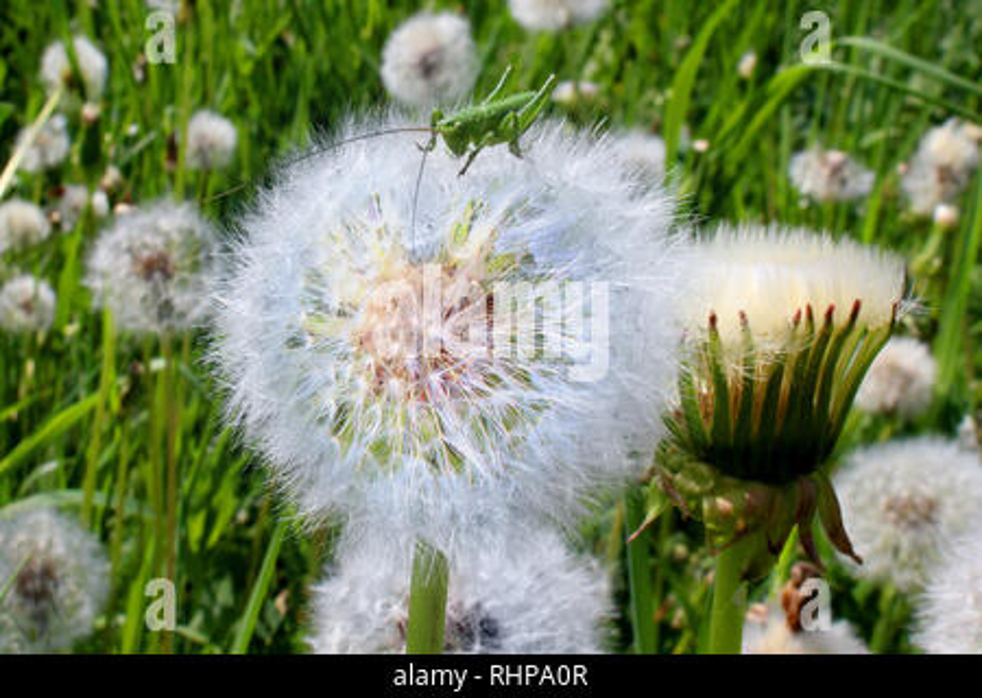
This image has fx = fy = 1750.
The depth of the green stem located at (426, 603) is 0.192 m.
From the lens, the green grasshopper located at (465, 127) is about 0.198 m away.
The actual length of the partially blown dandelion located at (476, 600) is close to 0.040 m.
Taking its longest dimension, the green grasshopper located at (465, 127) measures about 0.039 m.
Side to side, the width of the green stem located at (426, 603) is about 0.004 m.
